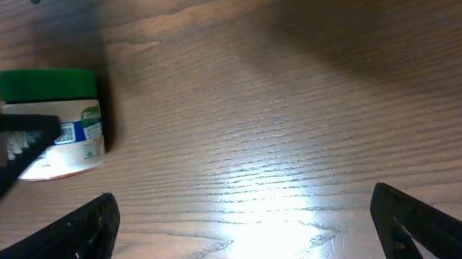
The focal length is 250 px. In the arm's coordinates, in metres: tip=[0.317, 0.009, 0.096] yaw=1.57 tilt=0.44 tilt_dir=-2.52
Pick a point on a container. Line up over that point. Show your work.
Container: pixel (45, 92)
Where the gripper would land: (275, 152)
Gap right in the image ≈ -0.160 m
Gap up in the image ≈ 0.047 m
Image right, in the arm's axes = (cos(yaw), sin(yaw)) = (cos(1.57), sin(1.57)) = (0.001, 1.000)
Image up, in the arm's axes = (-sin(yaw), cos(yaw)) = (-1.000, 0.001)
Move = gap right × image right + gap up × image up = -0.160 × (0.001, 1.000) + 0.047 × (-1.000, 0.001) = (-0.047, -0.160) m
Goal = tip + move = (0.317, 0.009) + (-0.047, -0.160) = (0.270, -0.151) m
Length of the move = √((-0.047)² + (-0.160)²) = 0.167 m
Lined up to begin with (within 0.02 m)? 0.167 ≥ 0.02, so no
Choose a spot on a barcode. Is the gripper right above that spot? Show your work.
Barcode: pixel (67, 138)
Where the gripper would land: (275, 152)
Gap right in the image ≈ -0.148 m
Gap up in the image ≈ 0.013 m
Image right, in the arm's axes = (cos(yaw), sin(yaw)) = (cos(1.57), sin(1.57)) = (0.001, 1.000)
Image up, in the arm's axes = (-sin(yaw), cos(yaw)) = (-1.000, 0.001)
Move = gap right × image right + gap up × image up = -0.148 × (0.001, 1.000) + 0.013 × (-1.000, 0.001) = (-0.013, -0.148) m
Goal = tip + move = (0.317, 0.009) + (-0.013, -0.148) = (0.304, -0.139) m
Length of the move = √((-0.013)² + (-0.148)²) = 0.149 m
Lined up (within 0.02 m)? 0.149 ≥ 0.02, so no
